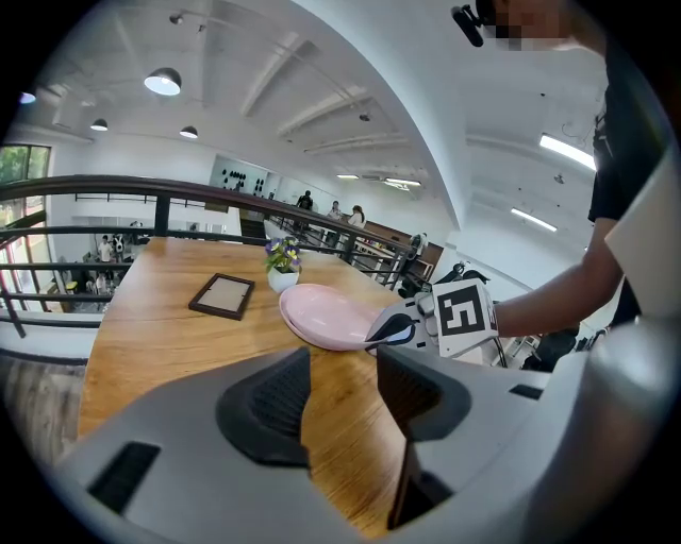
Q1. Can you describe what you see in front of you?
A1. A wooden table beside a dark railing holds a frame, a small potted flower plant and a pink dish that another gripper is reaching to, with people and hanging lamps in the large white room beyond.

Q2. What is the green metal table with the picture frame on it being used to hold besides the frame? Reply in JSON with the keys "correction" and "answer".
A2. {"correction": "The table is not green metal; it has a brown wooden top.", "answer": "A small potted plant with flowers and a pink dish."}

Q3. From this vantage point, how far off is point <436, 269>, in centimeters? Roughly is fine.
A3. 465

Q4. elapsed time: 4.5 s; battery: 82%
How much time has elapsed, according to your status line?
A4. 4.5 s

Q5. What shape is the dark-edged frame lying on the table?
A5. Rectangular

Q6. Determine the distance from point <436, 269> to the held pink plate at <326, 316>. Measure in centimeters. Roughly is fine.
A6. 524

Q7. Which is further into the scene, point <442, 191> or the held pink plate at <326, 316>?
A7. point <442, 191>

